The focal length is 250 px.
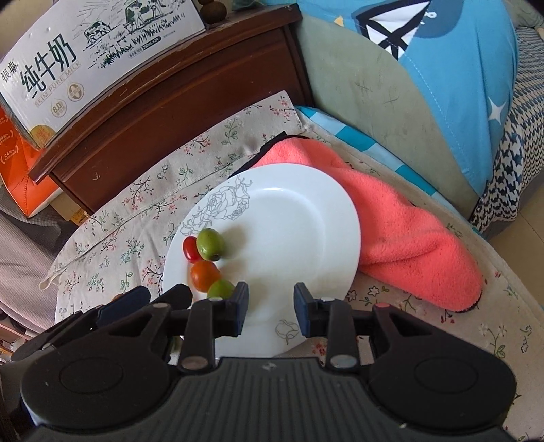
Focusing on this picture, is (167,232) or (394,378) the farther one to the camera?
(167,232)

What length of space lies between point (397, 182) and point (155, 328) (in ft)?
0.867

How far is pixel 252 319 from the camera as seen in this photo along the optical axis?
7.82 inches

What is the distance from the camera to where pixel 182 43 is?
0.933 ft

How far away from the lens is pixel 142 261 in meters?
0.293

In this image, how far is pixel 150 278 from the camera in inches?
10.77

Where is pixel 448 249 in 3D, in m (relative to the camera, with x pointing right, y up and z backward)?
(0.132, -0.015, -0.151)

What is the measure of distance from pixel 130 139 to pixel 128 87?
0.285ft

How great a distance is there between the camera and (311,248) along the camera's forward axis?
8.33 inches

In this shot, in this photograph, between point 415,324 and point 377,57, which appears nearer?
point 415,324

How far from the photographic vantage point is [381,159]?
281 millimetres

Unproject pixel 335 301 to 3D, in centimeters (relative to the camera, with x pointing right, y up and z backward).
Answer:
(2.7, -2.9, -9.7)

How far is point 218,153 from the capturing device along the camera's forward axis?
1.155 feet

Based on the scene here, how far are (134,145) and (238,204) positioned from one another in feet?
0.683

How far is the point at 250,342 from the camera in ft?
0.593

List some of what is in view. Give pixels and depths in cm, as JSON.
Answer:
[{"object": "pink towel", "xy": [401, 231], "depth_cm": 18.5}]

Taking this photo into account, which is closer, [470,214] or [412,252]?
[412,252]

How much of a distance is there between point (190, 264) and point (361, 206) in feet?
0.590
